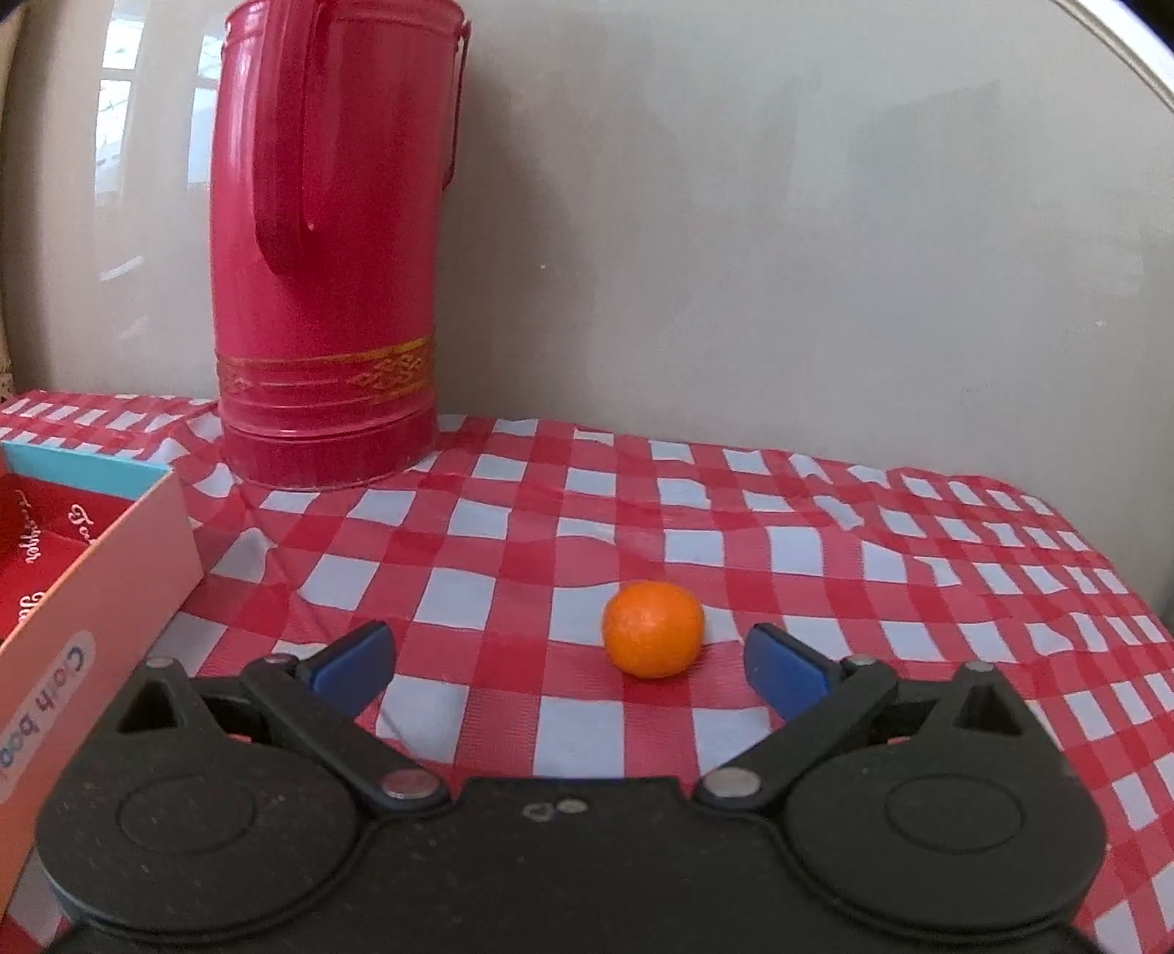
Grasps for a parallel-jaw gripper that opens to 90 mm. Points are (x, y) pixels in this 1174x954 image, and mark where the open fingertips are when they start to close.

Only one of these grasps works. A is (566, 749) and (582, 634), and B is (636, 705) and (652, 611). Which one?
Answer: B

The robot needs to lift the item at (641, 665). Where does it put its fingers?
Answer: [[557, 641], [728, 655]]

